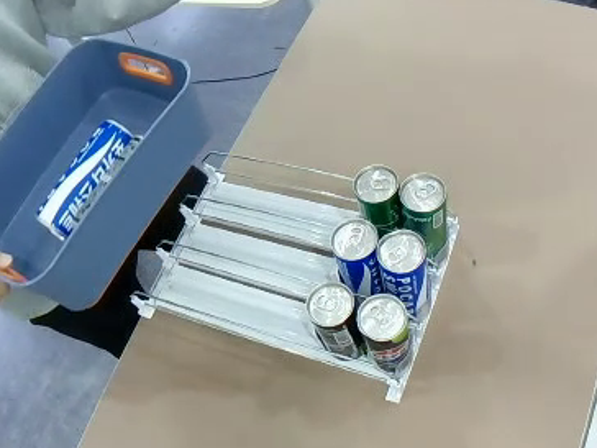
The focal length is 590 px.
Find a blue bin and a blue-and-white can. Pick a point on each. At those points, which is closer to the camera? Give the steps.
Blue bin: at (105, 81), depth ≈ 73.2 cm
Blue-and-white can: at (401, 250), depth ≈ 60.4 cm
Depths: 60.4 < 73.2
Closer to the camera: blue-and-white can
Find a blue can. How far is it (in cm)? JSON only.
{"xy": [113, 143], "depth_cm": 68.6}
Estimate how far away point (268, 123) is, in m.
0.906
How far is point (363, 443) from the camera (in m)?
0.671
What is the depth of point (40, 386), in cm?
182.9
